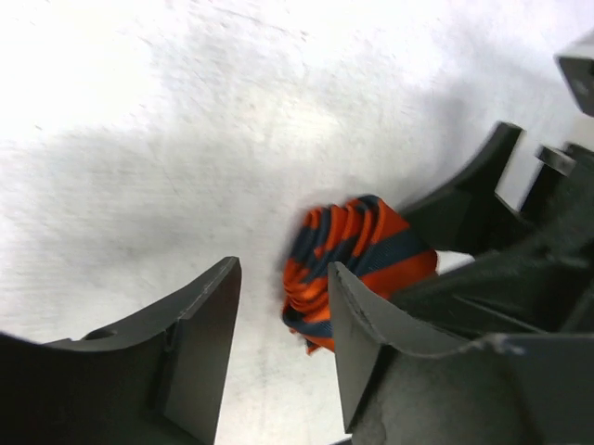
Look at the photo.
pixel column 531, row 79 observed depth:
340 millimetres
pixel column 403, row 181 z-depth:
287 millimetres
distance between pixel column 531, row 79 and pixel column 227, row 224:
321 millimetres
pixel column 389, row 311/pixel column 227, row 224 farther from lens:
Pixel column 227, row 224
